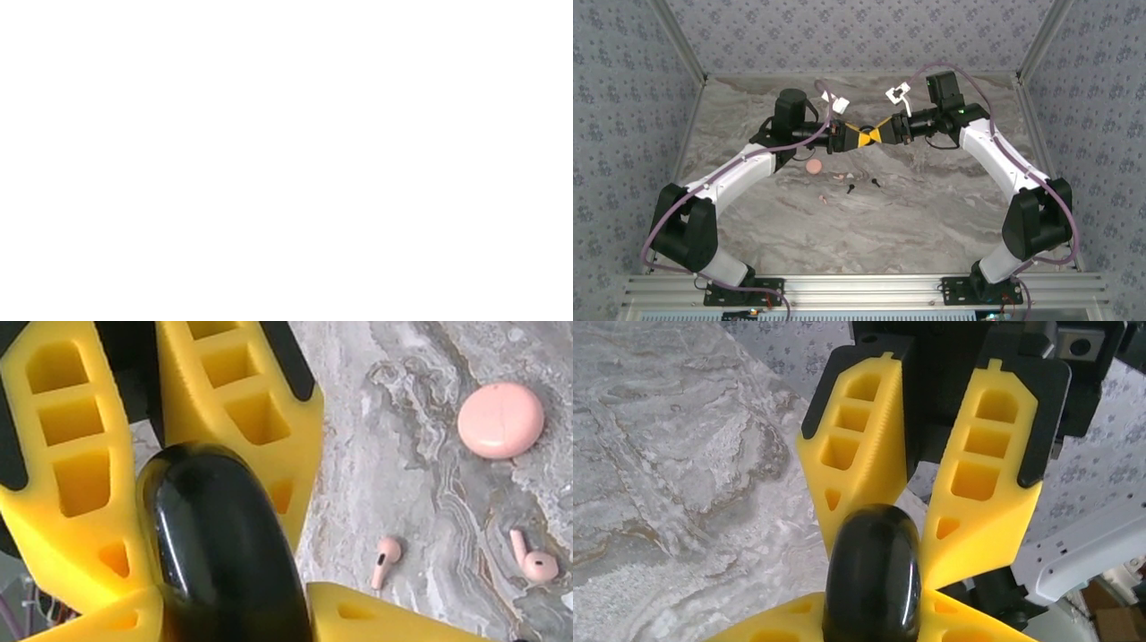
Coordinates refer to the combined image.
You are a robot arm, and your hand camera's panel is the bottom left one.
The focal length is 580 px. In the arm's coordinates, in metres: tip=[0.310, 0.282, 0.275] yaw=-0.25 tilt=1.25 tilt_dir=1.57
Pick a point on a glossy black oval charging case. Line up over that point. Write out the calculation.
Glossy black oval charging case: at (215, 543)
Where the gripper would land: (238, 614)
Error right in the picture: about 0.009 m, ignoring height (the point only appears left of the landing spot because of the viewpoint)
Error up in the picture: about 0.002 m
Picture right, in the arm's axes = (cos(yaw), sin(yaw)) = (cos(-0.25), sin(-0.25)) = (0.969, -0.247)
Picture up, in the arm's axes = (-sin(yaw), cos(yaw)) = (0.247, 0.969)
Move = error right * picture right + error up * picture up = 0.009 * (0.969, -0.247) + 0.002 * (0.247, 0.969) = (0.009, 0.000) m
Target = tip + move = (0.310, 0.282) + (0.009, 0.000) = (0.319, 0.282) m
Distance to move = sqrt(0.009^2 + 0.000^2) = 0.009 m
Lined up already (within 0.02 m)? 0.009 < 0.02, so yes
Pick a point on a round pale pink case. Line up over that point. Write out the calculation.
Round pale pink case: at (500, 419)
Where the gripper would land: (238, 614)
Error right in the picture: about 0.020 m
Error up in the picture: about 0.180 m
Picture right, in the arm's axes = (cos(yaw), sin(yaw)) = (cos(-0.25), sin(-0.25)) = (0.969, -0.247)
Picture up, in the arm's axes = (-sin(yaw), cos(yaw)) = (0.247, 0.969)
Move = error right * picture right + error up * picture up = 0.020 * (0.969, -0.247) + 0.180 * (0.247, 0.969) = (0.064, 0.169) m
Target = tip + move = (0.310, 0.282) + (0.064, 0.169) = (0.374, 0.451) m
Distance to move = sqrt(0.064^2 + 0.169^2) = 0.181 m
Lined up already (within 0.02 m)? 0.181 >= 0.02, so no
